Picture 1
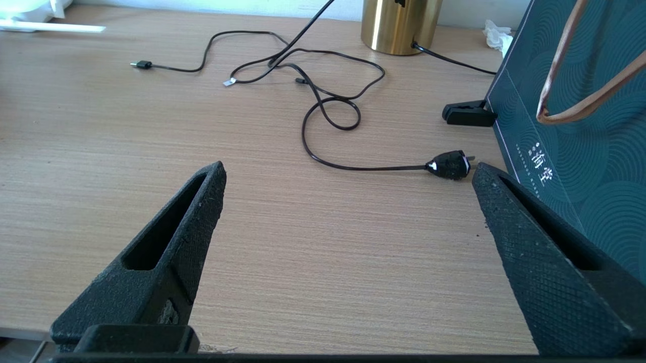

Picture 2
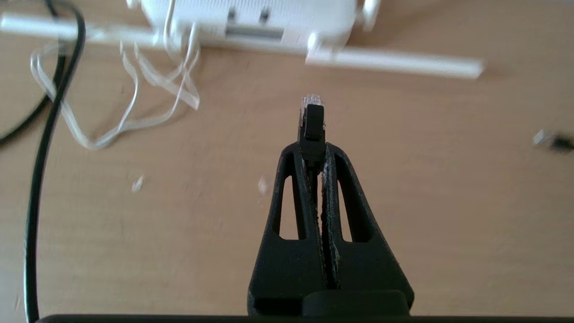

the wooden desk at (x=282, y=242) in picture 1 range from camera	295 millimeters
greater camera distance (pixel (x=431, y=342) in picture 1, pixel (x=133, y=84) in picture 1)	Pixel (x=133, y=84) in picture 1
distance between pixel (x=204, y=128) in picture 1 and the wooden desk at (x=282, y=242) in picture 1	188 millimeters
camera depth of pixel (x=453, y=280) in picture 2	238 millimeters
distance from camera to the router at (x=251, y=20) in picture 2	263 millimeters
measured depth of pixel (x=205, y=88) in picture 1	441 millimeters
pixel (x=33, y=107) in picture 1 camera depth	413 millimeters
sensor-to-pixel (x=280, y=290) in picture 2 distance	70 millimeters
